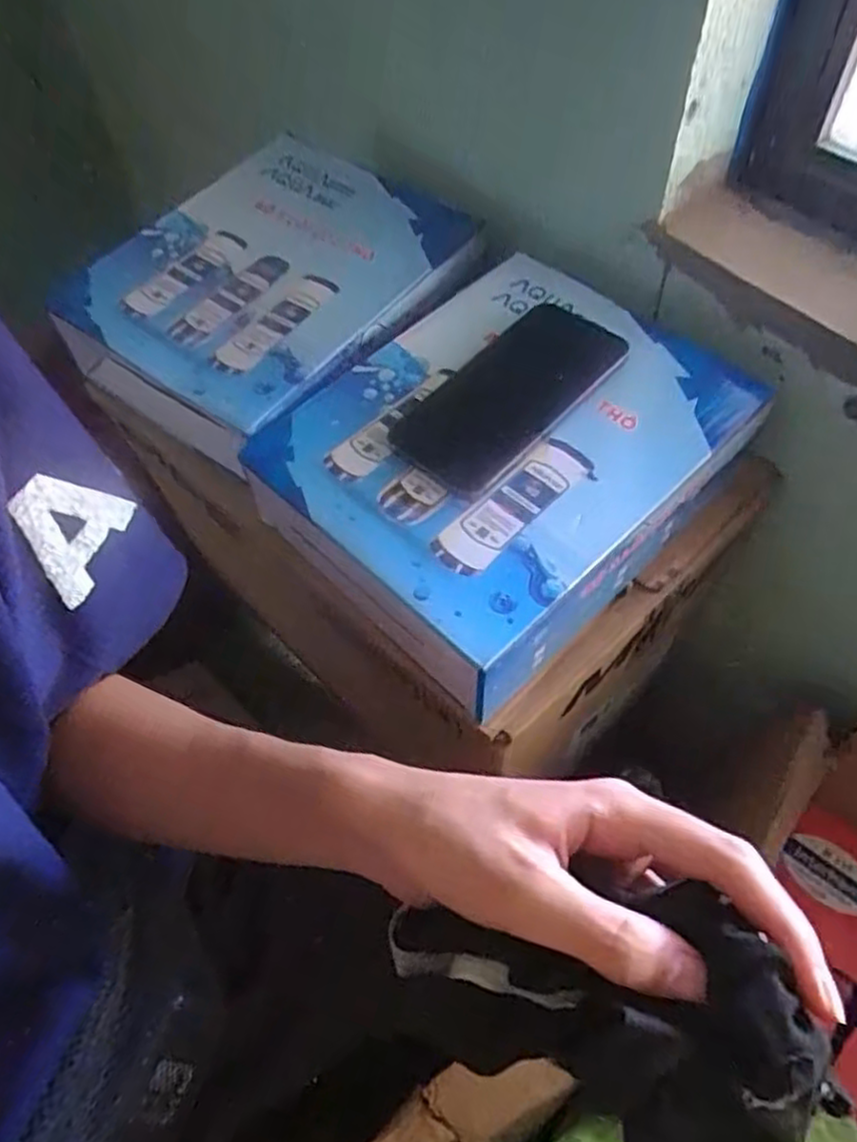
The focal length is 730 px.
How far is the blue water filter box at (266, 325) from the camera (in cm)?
58.3
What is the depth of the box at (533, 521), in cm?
49.0
